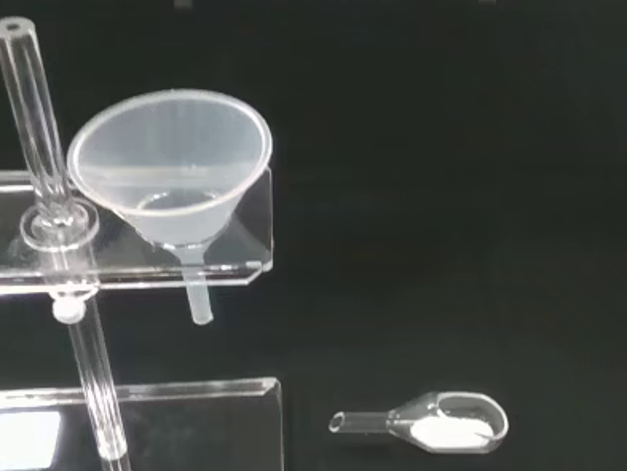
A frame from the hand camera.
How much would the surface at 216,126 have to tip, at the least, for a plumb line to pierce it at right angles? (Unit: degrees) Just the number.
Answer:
71
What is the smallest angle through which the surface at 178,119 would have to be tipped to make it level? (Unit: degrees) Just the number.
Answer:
75
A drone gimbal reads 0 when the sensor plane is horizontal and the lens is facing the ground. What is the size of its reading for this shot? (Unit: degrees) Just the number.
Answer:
48
